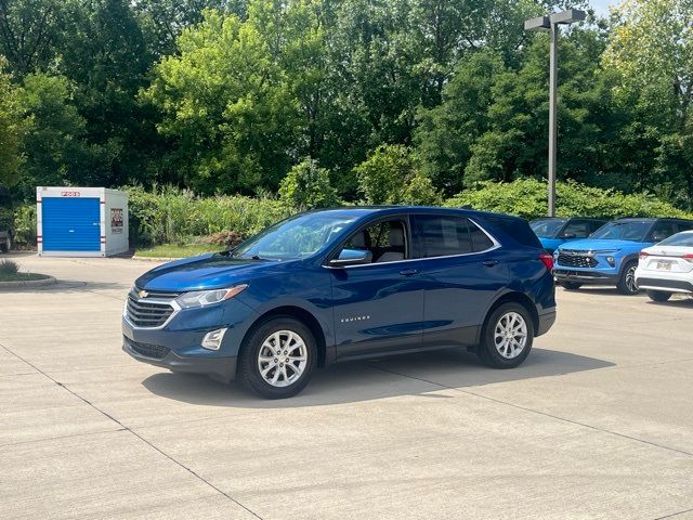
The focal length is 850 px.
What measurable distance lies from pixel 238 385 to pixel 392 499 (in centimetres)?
332

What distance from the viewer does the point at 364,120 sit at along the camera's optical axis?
52.9 m

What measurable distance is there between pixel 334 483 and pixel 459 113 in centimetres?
4045

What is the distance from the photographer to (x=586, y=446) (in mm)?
6465

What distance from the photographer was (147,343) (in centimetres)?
777

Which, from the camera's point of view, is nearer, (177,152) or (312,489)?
(312,489)

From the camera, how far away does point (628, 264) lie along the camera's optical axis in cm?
1898

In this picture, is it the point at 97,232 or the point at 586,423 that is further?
the point at 97,232

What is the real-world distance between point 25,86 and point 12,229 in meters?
11.0

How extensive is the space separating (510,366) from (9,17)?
46.9 metres

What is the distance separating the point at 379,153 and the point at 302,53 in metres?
17.4

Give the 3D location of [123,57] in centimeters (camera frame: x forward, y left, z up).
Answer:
(5066, 1320, 1198)

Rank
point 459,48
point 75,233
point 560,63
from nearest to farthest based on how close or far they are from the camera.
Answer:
point 75,233
point 560,63
point 459,48

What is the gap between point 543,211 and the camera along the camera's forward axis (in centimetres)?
3005

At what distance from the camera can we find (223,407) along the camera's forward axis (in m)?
7.57

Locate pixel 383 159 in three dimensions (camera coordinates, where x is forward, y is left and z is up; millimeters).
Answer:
(36719, -1606, 4305)

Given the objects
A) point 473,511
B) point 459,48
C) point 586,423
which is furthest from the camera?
point 459,48

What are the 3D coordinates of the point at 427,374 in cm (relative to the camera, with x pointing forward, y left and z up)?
(923, -87, -123)

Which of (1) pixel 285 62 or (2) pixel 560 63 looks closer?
(2) pixel 560 63

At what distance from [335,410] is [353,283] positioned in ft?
4.33

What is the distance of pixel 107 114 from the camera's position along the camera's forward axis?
165 ft

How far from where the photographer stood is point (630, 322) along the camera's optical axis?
46.4 ft

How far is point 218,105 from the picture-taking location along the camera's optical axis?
50406 mm
